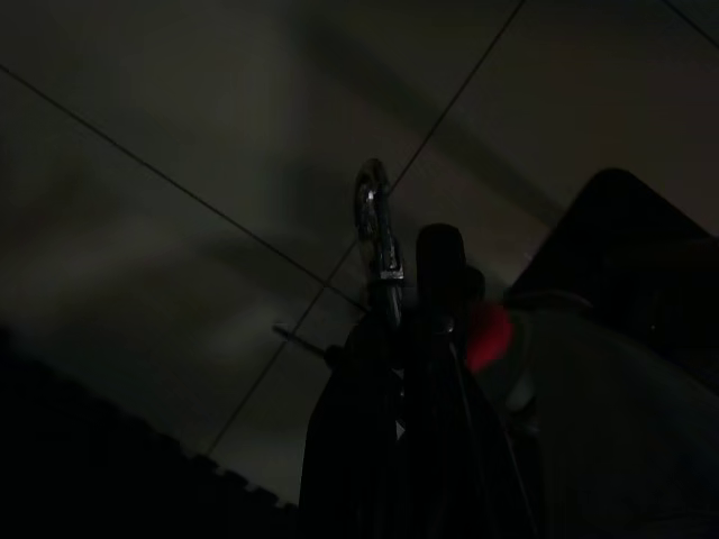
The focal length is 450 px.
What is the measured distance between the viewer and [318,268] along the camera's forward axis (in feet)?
2.00

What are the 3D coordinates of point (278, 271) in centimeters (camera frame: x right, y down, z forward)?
(-11.0, -0.1, 60.4)

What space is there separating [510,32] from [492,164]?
0.17 meters

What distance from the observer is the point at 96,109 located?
0.55m

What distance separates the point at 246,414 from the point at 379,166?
599 mm

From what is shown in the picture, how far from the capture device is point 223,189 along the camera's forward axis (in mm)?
581

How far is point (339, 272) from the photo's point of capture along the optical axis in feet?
2.02

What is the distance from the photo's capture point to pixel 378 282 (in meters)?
0.10

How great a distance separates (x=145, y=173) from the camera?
0.57 meters

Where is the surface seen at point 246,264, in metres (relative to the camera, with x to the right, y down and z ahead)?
(-0.151, -0.010, 0.599)

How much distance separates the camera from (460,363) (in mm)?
82

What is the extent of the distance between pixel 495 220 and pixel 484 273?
7.6cm

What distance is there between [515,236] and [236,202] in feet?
1.26

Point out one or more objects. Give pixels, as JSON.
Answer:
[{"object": "red tag", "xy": [490, 337]}, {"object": "metal ring", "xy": [374, 218]}]

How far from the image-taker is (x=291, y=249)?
60.2 cm
